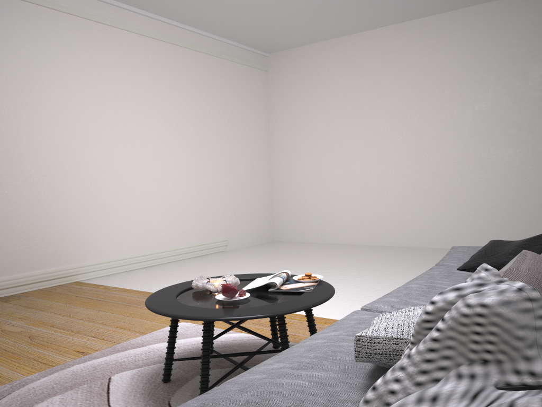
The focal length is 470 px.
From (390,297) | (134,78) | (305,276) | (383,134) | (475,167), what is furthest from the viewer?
(383,134)

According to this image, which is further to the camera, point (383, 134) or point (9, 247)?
point (383, 134)

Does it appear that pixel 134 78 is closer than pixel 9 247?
No

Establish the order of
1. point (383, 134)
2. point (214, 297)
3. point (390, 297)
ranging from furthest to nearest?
point (383, 134)
point (214, 297)
point (390, 297)

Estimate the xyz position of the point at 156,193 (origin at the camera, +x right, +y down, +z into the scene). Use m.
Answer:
(-1.72, -0.13, 6.06)

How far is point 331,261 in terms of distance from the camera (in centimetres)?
584

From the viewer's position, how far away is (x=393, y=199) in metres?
6.92

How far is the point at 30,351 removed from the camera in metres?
2.91

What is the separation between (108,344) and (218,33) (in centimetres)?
511

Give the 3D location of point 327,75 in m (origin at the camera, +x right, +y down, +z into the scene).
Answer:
(0.59, -2.03, 7.42)

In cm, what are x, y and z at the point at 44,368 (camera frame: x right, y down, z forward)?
(-137, 92, 262)

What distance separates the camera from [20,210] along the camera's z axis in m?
4.66

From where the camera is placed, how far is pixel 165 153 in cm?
619

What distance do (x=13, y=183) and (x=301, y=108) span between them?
448 cm

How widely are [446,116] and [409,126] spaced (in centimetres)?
54

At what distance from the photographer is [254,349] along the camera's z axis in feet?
9.05

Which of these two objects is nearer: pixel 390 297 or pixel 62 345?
pixel 390 297

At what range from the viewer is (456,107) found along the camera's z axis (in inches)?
250

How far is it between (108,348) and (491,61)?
5.60 metres

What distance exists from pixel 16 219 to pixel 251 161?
378 cm

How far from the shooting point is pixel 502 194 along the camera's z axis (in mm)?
6082

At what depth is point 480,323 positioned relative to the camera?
1.87ft

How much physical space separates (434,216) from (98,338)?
15.9 feet
